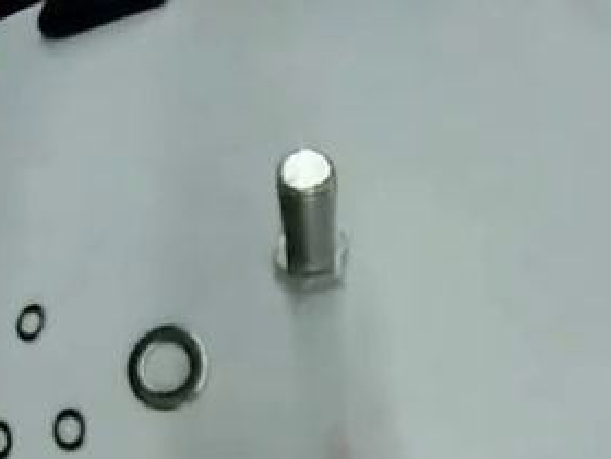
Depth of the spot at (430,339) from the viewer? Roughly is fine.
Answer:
I'd estimate 18 centimetres.
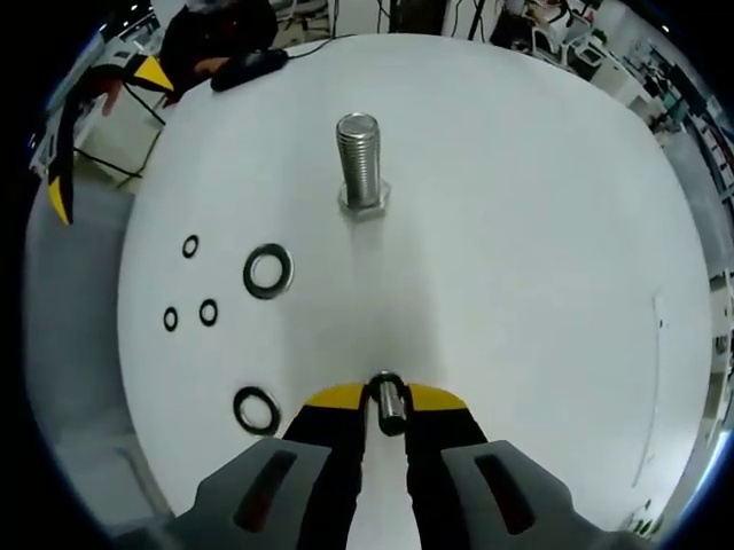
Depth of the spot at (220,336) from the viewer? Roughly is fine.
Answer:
I'd estimate 13 centimetres.
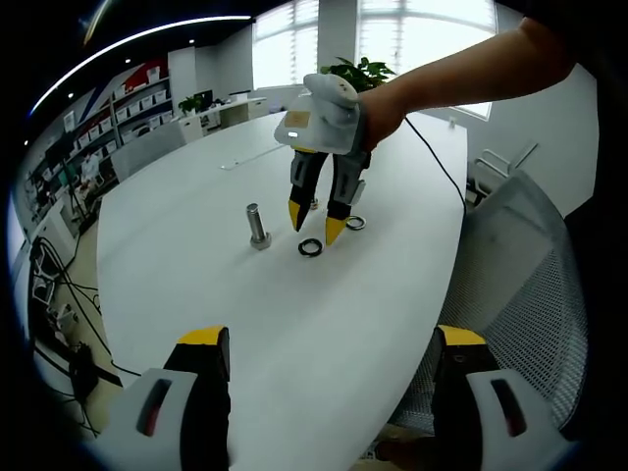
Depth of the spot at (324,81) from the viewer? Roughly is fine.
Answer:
I'd estimate 13 centimetres.
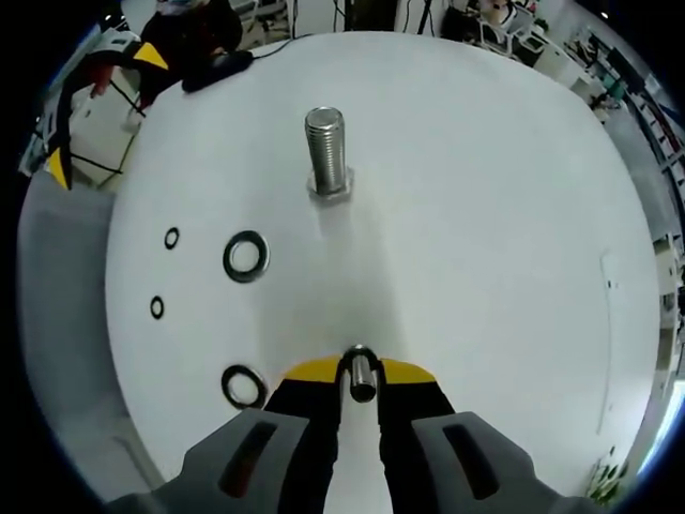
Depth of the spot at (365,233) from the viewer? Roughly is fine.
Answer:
I'd estimate 14 centimetres.
